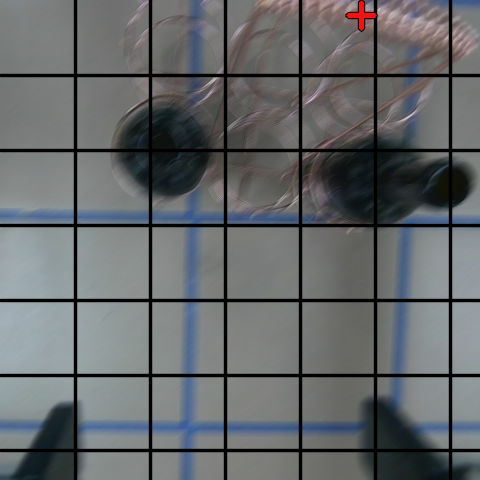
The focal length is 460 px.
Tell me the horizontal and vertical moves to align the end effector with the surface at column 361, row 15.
5.9 cm to the right, then 14.6 cm up.

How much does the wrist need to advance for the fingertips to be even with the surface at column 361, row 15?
3.7 cm.

